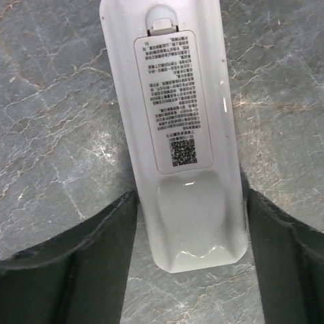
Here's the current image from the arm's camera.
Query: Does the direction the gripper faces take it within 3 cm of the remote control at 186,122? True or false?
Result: false
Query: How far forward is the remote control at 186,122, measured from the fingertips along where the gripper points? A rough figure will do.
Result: 0.01 m
